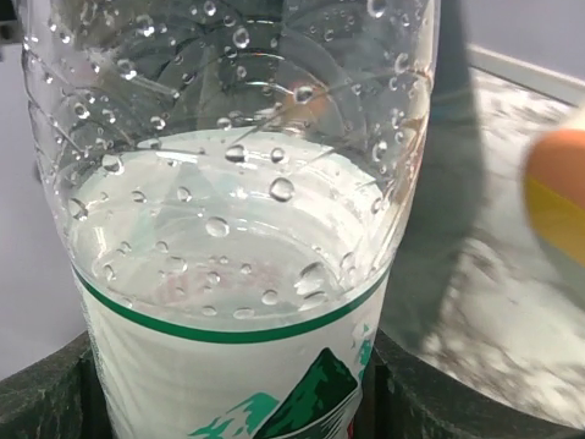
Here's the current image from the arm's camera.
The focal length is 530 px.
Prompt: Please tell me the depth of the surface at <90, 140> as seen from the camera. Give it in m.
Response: 0.071 m

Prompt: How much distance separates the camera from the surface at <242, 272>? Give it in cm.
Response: 7.1 cm

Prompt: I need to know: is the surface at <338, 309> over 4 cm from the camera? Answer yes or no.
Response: yes

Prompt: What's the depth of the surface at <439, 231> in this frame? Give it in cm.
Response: 63.2 cm

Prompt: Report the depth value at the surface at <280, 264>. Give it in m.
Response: 0.072 m

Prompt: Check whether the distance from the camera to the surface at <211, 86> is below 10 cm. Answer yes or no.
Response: yes

